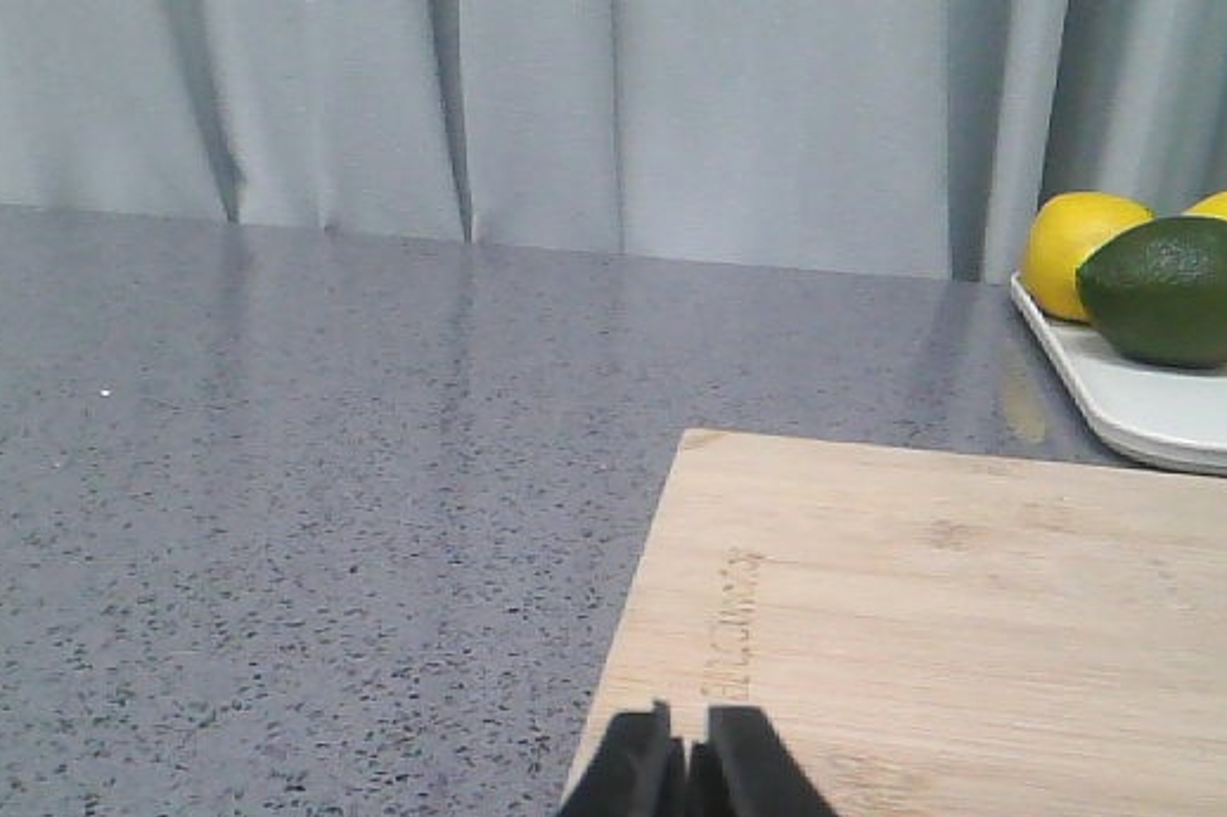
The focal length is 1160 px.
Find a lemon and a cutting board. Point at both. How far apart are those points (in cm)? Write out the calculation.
Lemon: pixel (1076, 223), depth ≈ 55.7 cm
Cutting board: pixel (1123, 709), depth ≈ 24.6 cm
Difference in the image plane ≈ 20.3 cm
Depth difference = 55.7 − 24.6 = 31.1 cm
Distance = √(difference in the image plane² + depth difference²) = √(20.3² + 31.1²) = 37.1 cm
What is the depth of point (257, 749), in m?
0.242
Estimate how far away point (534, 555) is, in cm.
32.9
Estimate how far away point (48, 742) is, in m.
0.241
